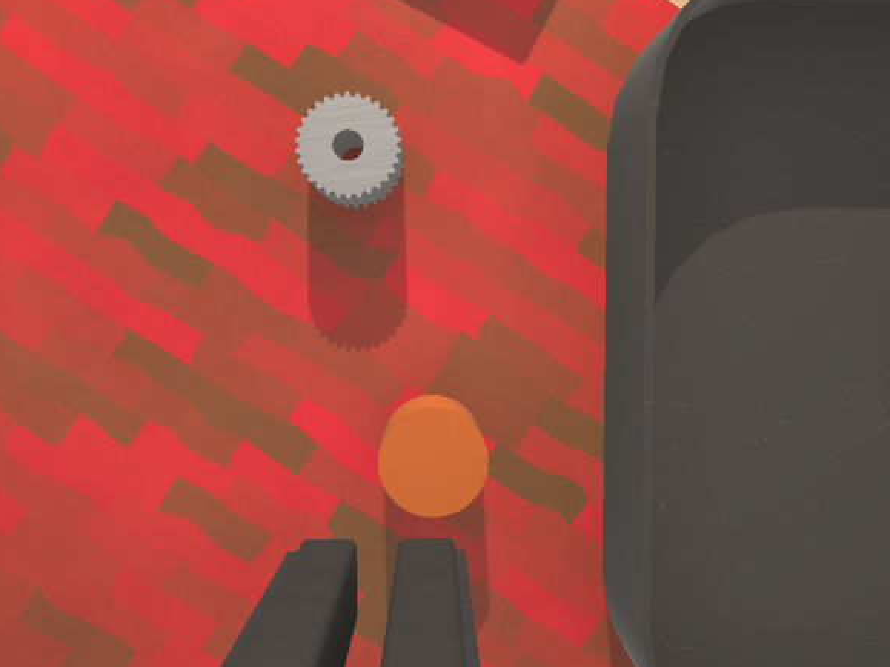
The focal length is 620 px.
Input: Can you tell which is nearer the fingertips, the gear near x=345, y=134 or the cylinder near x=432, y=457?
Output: The cylinder
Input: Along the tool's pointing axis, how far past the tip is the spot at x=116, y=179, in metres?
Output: About 0.088 m
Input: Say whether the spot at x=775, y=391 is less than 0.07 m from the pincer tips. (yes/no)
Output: No
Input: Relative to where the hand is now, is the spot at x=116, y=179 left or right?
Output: Left
